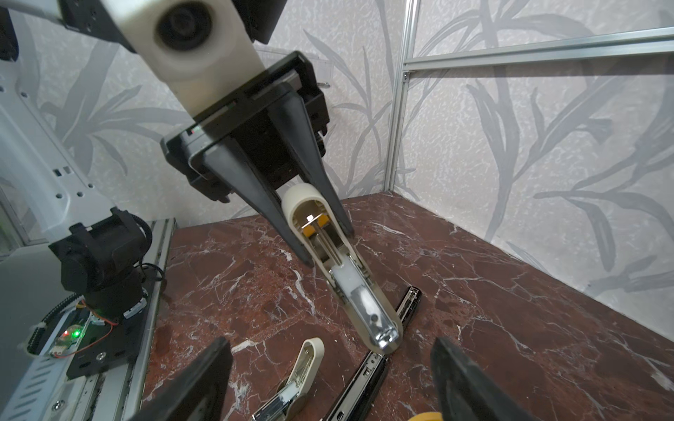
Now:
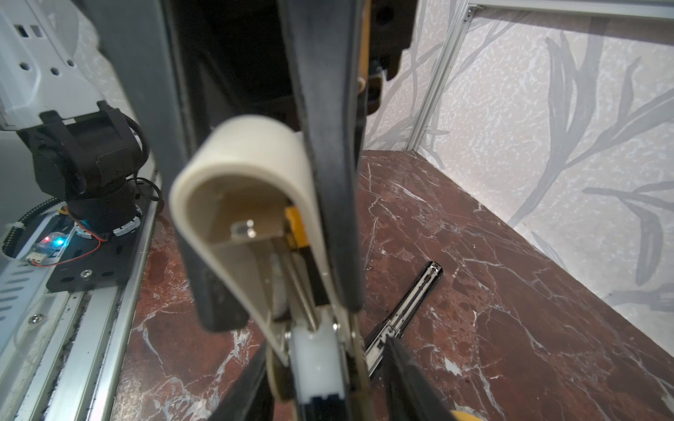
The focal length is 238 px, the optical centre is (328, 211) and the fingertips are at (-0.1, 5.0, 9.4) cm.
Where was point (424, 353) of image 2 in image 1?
[413, 373]
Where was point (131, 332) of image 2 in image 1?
[141, 403]
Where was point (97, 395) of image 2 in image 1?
out of view
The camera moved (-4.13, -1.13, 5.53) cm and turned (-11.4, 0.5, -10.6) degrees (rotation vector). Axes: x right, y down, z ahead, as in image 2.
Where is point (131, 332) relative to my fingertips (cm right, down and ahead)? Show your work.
Same point in image 1: (141, 403)
Lens distortion: small, but non-square pixels can throw off triangulation
Depth ≈ 24.7 cm
Right of the camera ≈ -20.5 cm
Down from the camera ≈ 11.7 cm
From the fingertips = (right, down, depth) - fingertips = (-20.5, 11.7, 24.7) - (-0.1, 5.0, 9.4) = (-20.4, 6.7, 15.3) cm
Between the fingers? no
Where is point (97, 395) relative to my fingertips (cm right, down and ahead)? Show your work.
Same point in image 1: out of view, so can't triangulate
Depth ≈ 20.6 cm
Right of the camera ≈ -20.1 cm
Down from the camera ≈ 14.9 cm
From the fingertips = (right, down, depth) - fingertips = (-20.1, 14.9, 20.6) - (-0.1, 5.0, 9.4) = (-20.0, 9.9, 11.2) cm
Between the fingers? no
